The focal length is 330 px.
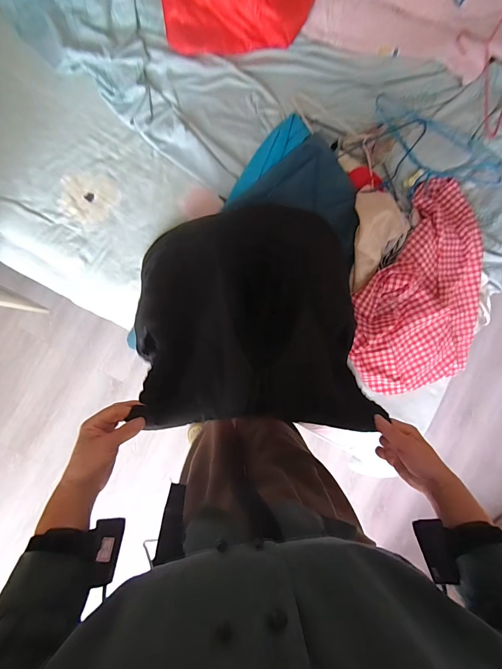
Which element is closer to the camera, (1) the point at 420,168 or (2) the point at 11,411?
(1) the point at 420,168

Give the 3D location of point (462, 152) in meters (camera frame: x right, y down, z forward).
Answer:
(0.566, -0.486, 0.882)

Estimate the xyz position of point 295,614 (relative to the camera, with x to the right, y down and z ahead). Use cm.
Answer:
(2.9, 17.8, 21.0)

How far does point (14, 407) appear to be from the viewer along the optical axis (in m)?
1.16

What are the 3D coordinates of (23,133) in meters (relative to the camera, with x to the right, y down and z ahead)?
(-0.556, -0.491, 0.804)

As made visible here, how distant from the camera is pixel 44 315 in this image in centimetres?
116.9

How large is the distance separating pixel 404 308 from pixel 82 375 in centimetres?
107.5

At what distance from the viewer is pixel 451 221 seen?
0.89m

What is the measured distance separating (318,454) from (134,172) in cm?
111.4

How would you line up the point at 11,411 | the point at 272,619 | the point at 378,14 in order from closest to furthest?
the point at 272,619 → the point at 378,14 → the point at 11,411

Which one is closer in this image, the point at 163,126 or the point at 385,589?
the point at 385,589

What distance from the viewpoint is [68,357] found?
1168 millimetres

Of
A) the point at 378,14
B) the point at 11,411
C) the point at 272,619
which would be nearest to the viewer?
the point at 272,619

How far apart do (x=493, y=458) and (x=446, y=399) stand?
33.8 centimetres

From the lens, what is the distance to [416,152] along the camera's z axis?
0.88 meters

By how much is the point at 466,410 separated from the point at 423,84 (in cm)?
118.2

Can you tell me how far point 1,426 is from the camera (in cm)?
115.6

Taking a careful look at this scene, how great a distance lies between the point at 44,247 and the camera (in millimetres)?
802

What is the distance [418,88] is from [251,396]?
918 millimetres

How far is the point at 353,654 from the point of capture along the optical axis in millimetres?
186

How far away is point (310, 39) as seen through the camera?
2.781ft

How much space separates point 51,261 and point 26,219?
0.11 meters

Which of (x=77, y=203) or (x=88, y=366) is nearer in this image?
(x=77, y=203)
